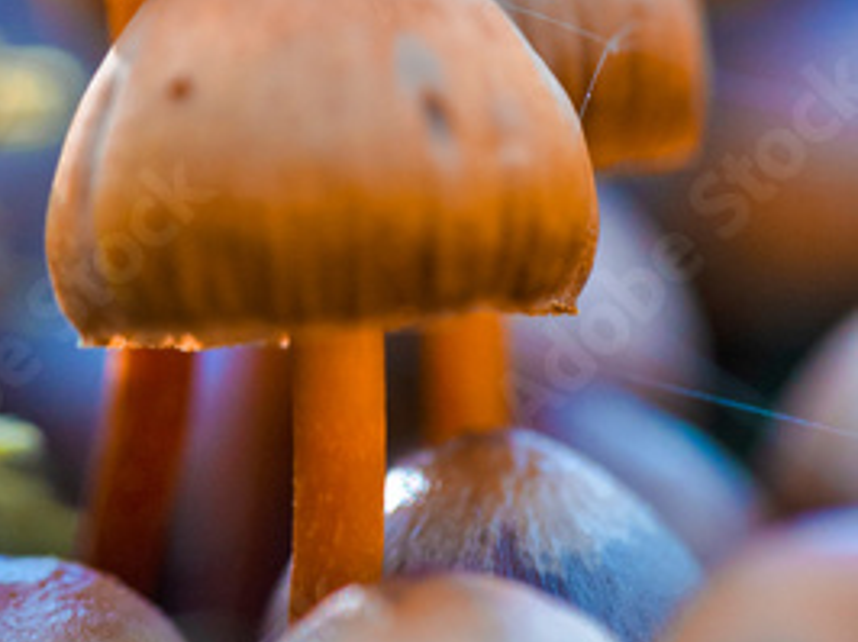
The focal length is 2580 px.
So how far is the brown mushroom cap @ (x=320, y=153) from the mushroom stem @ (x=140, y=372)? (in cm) 3.3 cm
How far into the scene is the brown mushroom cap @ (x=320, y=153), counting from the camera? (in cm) 8.8 cm
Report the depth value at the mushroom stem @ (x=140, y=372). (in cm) 11.8 cm
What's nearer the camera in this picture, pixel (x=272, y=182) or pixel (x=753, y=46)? pixel (x=272, y=182)
